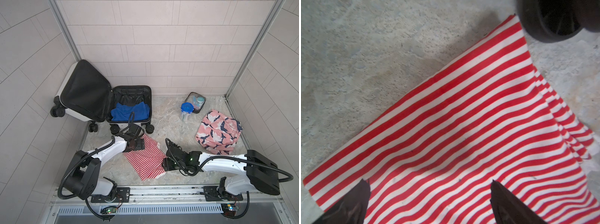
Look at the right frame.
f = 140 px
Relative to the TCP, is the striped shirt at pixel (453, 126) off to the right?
yes

